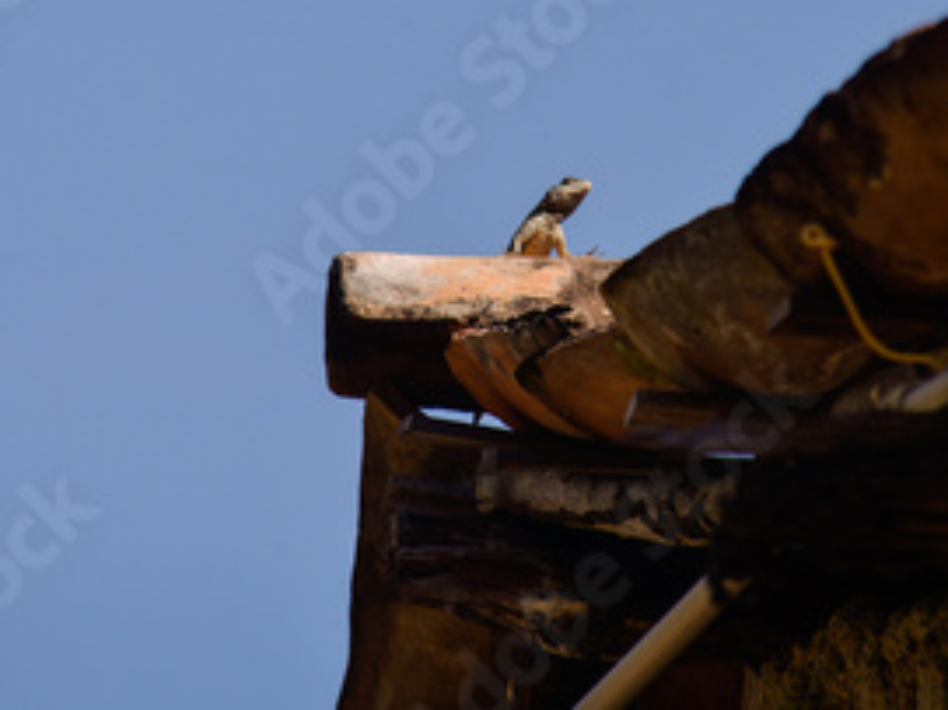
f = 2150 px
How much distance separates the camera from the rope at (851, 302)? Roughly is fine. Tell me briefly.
Close to 1.6 m.
